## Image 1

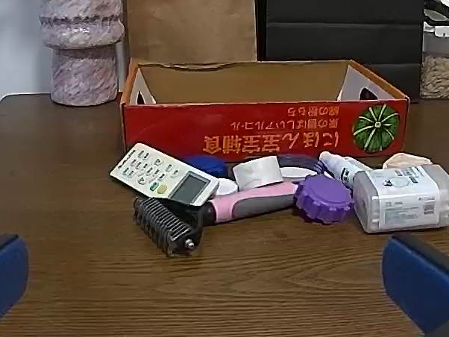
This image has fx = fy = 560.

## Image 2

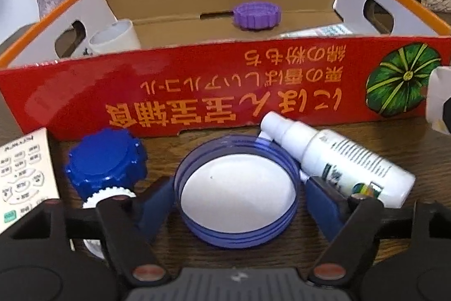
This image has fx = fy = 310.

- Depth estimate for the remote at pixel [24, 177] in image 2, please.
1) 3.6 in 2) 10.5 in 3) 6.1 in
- 3) 6.1 in
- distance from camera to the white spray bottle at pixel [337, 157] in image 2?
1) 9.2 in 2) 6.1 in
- 2) 6.1 in
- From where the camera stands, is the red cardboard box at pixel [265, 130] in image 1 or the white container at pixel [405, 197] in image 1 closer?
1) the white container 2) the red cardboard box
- 1) the white container
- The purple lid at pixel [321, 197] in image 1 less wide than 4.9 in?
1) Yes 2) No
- 1) Yes
